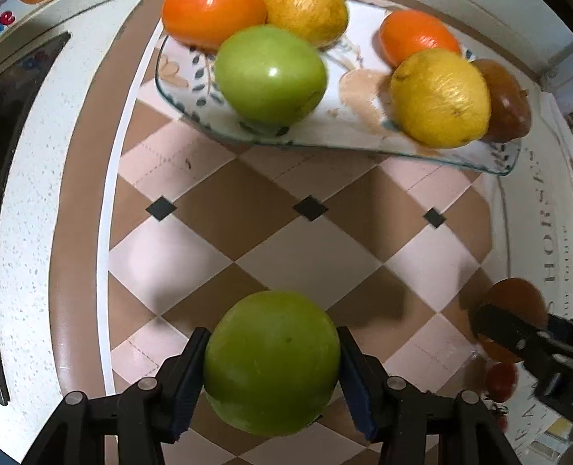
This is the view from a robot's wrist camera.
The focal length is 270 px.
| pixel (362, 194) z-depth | 150 millimetres |
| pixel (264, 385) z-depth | 74 millimetres |
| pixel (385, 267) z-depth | 144 millimetres |
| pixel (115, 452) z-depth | 105 millimetres |
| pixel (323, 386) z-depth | 80 millimetres |
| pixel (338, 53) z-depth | 162 millimetres |
